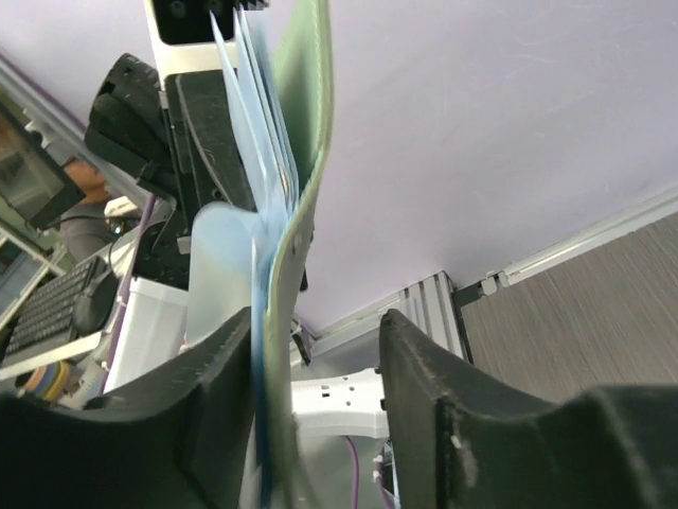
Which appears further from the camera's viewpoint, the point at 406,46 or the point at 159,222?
the point at 406,46

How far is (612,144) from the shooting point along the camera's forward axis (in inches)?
25.62

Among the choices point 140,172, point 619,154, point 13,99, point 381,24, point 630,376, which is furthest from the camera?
point 619,154

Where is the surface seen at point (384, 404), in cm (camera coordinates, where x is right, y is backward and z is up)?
(4.6, -47.0, -15.4)

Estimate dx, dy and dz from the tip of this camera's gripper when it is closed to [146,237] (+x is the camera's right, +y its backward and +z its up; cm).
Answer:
(-13.6, -18.7, 3.3)

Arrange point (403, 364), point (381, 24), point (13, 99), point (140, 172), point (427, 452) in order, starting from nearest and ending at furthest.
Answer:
point (427, 452)
point (403, 364)
point (140, 172)
point (381, 24)
point (13, 99)

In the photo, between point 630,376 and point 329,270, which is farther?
point 329,270

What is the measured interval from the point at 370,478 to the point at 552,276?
37.9 cm

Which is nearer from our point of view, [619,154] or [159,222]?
[159,222]

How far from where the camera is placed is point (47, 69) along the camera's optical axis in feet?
1.965

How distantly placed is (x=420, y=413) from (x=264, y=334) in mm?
47

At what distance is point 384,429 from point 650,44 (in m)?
0.561

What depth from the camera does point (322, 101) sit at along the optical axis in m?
0.114

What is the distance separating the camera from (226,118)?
22.1 centimetres

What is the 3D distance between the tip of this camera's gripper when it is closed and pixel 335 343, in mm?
717

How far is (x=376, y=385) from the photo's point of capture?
1.606ft

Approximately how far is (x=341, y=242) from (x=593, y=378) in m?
0.413

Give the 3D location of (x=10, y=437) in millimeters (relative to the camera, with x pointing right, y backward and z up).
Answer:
(-27, -37, -15)

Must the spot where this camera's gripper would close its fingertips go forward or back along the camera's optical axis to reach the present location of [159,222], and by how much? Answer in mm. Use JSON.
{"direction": "forward", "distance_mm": 182}

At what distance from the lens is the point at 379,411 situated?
0.475 m

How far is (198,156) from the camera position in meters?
0.228

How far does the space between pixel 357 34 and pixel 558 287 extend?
429 mm

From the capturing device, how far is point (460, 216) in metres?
0.736

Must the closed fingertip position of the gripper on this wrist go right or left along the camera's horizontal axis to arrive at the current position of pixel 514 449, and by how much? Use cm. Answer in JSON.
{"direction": "right", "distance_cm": 2.6}

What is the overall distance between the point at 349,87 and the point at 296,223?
0.534 m

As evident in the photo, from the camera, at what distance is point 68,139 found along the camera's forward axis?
24.88 inches

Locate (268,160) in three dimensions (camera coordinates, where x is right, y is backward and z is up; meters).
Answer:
(-0.020, -0.127, 0.026)
